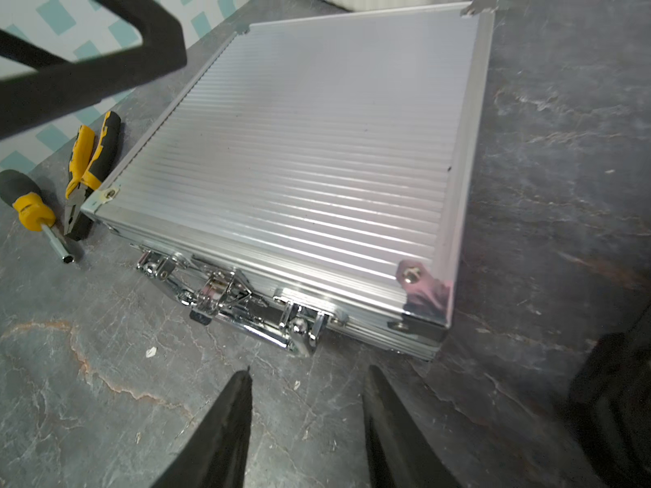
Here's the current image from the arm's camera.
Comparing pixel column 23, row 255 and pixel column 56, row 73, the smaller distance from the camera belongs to pixel column 56, row 73.
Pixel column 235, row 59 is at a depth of 8.4 inches.
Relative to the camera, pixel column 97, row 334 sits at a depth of 7.7 inches.
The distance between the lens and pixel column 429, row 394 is 5.7 inches.
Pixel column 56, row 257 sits 9.6 inches from the camera.
